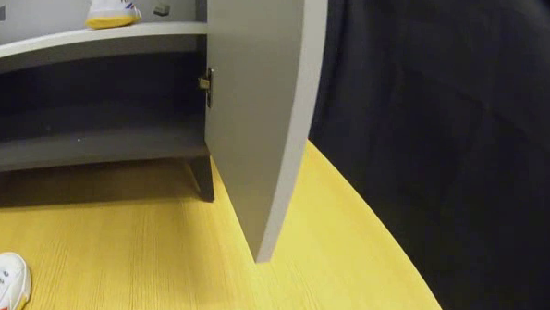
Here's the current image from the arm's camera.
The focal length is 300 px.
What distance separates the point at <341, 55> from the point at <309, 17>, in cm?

94.0

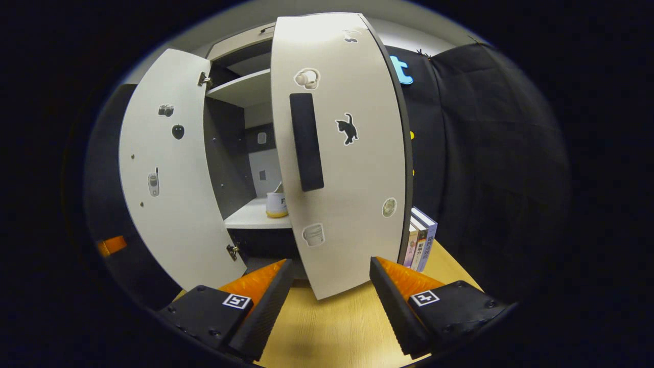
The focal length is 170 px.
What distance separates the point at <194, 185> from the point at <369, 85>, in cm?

46.4

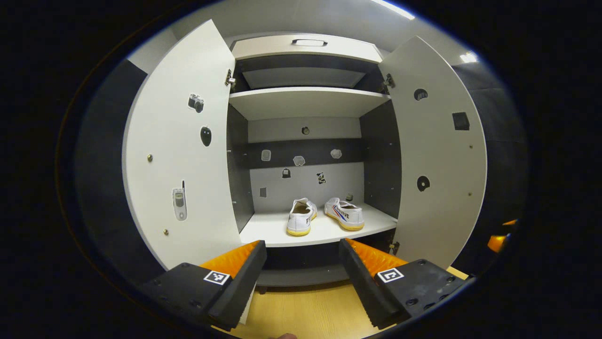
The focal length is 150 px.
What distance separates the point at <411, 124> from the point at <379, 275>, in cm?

37.0

